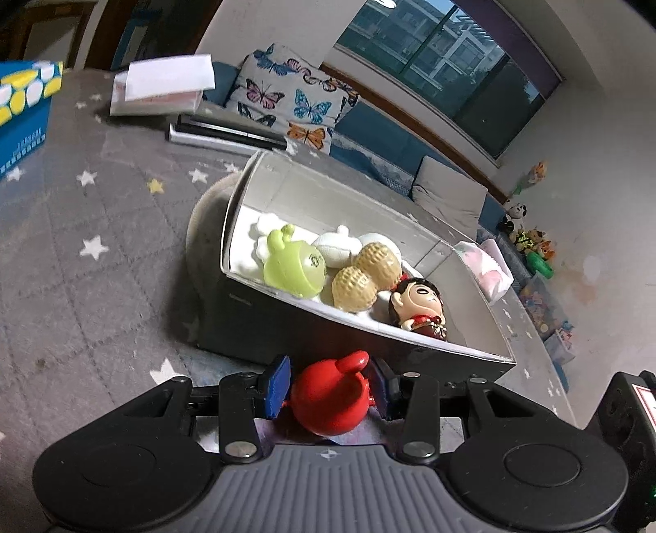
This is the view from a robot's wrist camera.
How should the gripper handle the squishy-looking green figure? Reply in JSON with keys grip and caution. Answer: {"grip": "close gently around the sides of its body", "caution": "keep the force low and avoid knocking its neighbours"}
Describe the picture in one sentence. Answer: A black gripper faces a red round toy in front of an open box of small figures on a star-patterned surface, with cushions and a window behind.
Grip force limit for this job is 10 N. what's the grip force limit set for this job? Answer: The grip force limit is 10 N.
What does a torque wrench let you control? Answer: How tightly a fastener is turned
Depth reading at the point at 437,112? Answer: 215cm
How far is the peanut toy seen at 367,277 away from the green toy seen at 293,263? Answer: 7cm
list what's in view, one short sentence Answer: A gripper, small toys, an open box, a star-patterned cover, cushions, papers and a window are in view.
